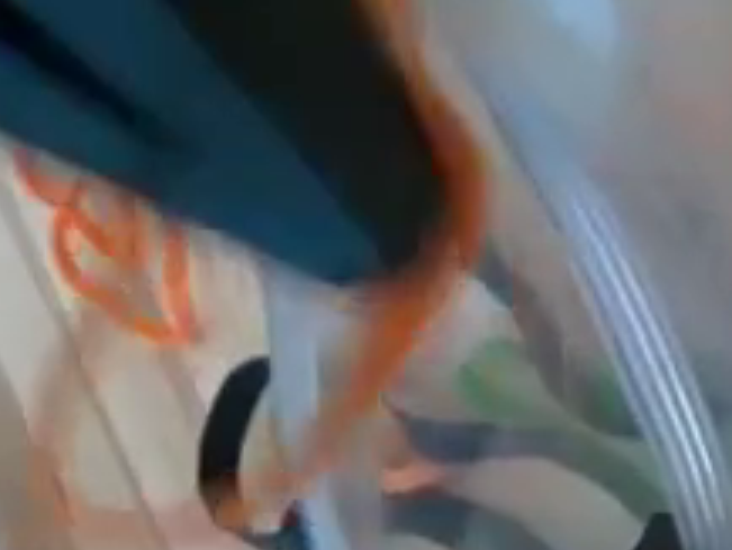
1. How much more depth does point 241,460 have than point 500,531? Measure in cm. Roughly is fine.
~5 centimetres
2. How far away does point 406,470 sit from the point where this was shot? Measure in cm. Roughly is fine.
~30 centimetres
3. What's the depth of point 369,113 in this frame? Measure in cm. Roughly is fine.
~10 centimetres
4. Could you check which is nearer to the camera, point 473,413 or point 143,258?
point 473,413
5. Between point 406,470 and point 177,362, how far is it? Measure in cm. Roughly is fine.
~10 centimetres
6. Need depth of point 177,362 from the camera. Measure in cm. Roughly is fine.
~36 centimetres
